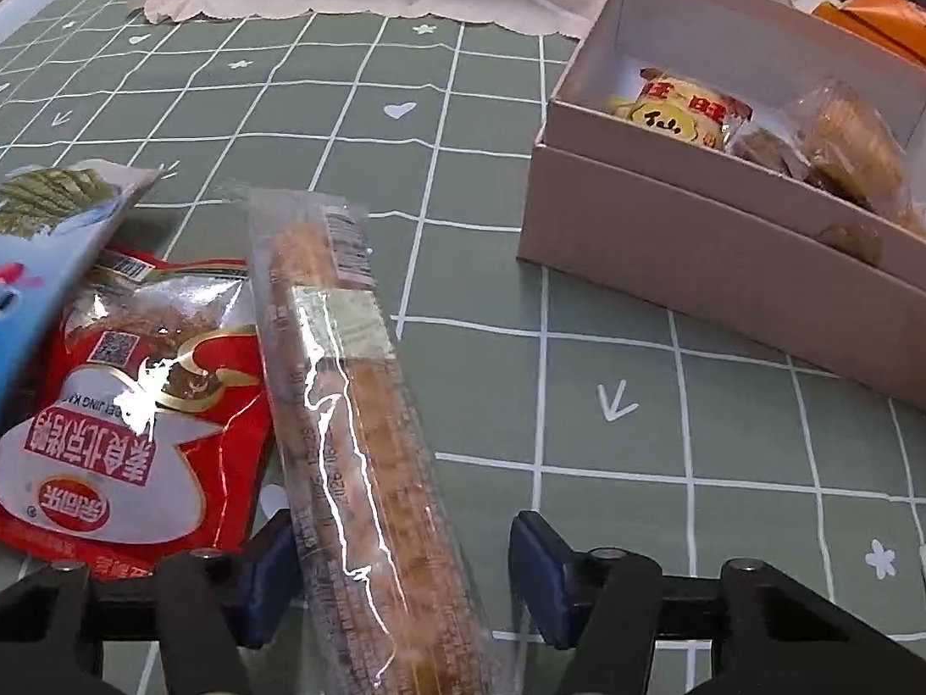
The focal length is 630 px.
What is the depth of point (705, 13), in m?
0.272
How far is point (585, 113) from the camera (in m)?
0.171
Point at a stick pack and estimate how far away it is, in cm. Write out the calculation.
Position in the image: (352, 430)
Endpoints: (284, 464), (421, 431)
Size in pixels = √((421 - 284)² + (464 - 431)²) = 141 px
Actual size ≈ 3.1 cm
Depth = focal length × actual size / size in pixels = 630 × 3.1 / 141 = 13.9 cm
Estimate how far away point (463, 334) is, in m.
0.208
